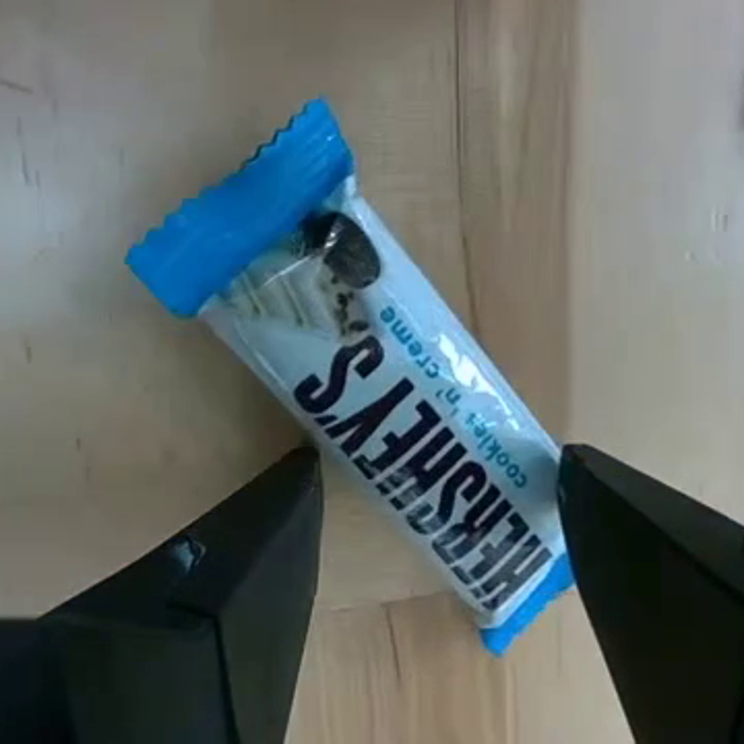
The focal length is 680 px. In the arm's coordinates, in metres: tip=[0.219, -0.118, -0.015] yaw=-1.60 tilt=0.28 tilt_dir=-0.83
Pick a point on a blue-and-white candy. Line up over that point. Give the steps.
Blue-and-white candy: at (377, 445)
Where the gripper would land: (458, 483)
Offset right in the picture ≈ -0.014 m
Offset up in the picture ≈ 0.010 m
Picture right, in the arm's axes = (cos(yaw), sin(yaw)) = (cos(-1.60), sin(-1.60)) = (-0.029, -1.000)
Picture up, in the arm's axes = (-sin(yaw), cos(yaw)) = (1.000, -0.029)
Move = offset right * picture right + offset up * picture up = -0.014 * (-0.029, -1.000) + 0.010 * (1.000, -0.029) = (0.010, 0.014) m
Target = tip + move = (0.219, -0.118) + (0.010, 0.014) = (0.229, -0.104) m
Distance to move = sqrt(0.010^2 + 0.014^2) = 0.017 m
Lined up before moving (within 0.02 m)? 0.017 < 0.02, so yes
